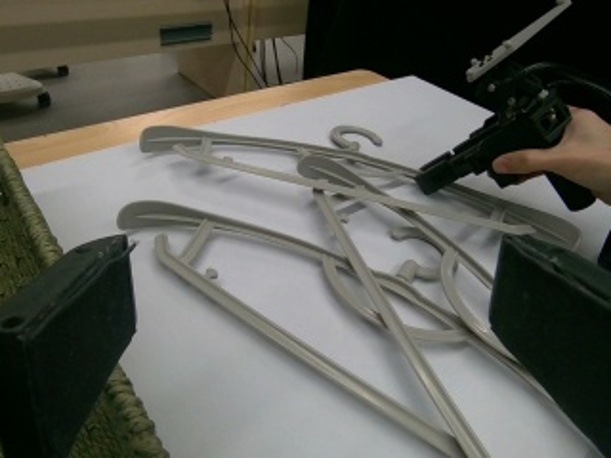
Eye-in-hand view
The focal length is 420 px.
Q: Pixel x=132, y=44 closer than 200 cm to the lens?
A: Yes
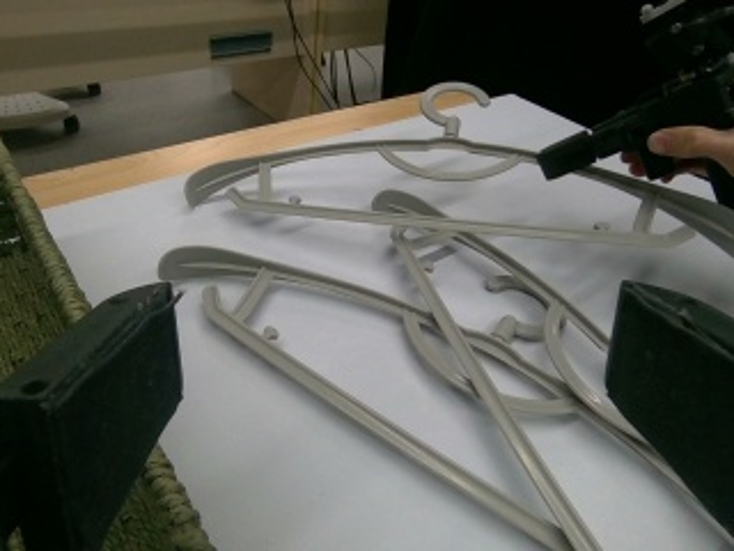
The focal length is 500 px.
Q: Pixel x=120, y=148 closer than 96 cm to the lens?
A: No
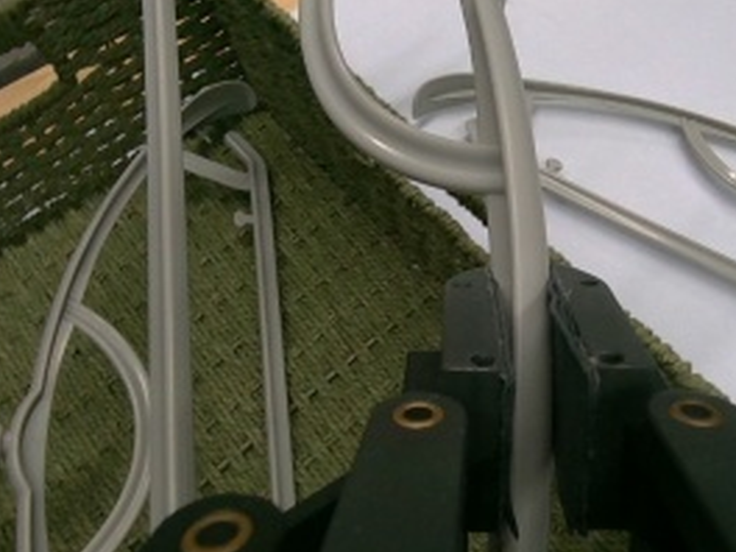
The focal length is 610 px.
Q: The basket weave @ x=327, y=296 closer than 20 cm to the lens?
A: No
